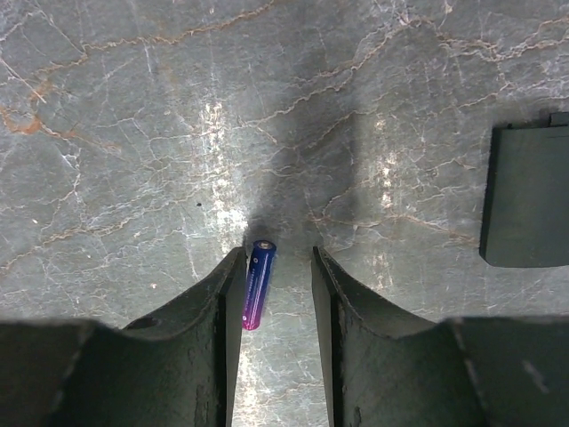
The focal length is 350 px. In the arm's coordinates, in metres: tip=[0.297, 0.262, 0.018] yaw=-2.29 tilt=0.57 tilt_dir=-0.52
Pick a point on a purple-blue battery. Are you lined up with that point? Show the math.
Purple-blue battery: pixel (263, 253)
Spot straight below the gripper: (278, 253)
Error right in the image ~ -0.006 m
Error up in the image ~ 0.001 m
Image right, in the arm's axes = (cos(yaw), sin(yaw)) = (cos(-2.29), sin(-2.29)) = (-0.659, -0.752)
Image up, in the arm's axes = (-sin(yaw), cos(yaw)) = (0.752, -0.659)
Move = error right * image right + error up * image up = -0.006 * (-0.659, -0.752) + 0.001 * (0.752, -0.659) = (0.005, 0.004) m
Goal = tip + move = (0.297, 0.262) + (0.005, 0.004) = (0.302, 0.266) m
Distance to move = sqrt(0.005**2 + 0.004**2) = 0.006 m
Lined up (within 0.02 m)? 0.006 < 0.02, so yes
